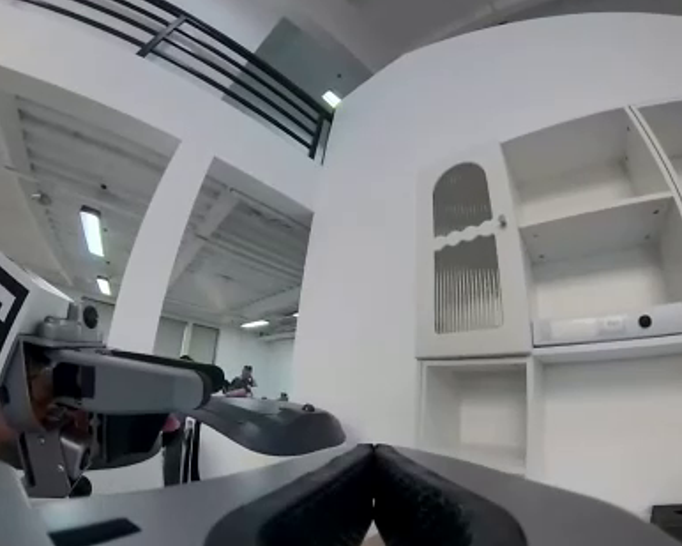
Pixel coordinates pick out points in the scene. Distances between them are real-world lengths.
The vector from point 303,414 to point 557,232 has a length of 36 in.
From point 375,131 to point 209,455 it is 76 in.
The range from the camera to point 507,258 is 22 in.
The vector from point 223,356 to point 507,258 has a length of 251 in.
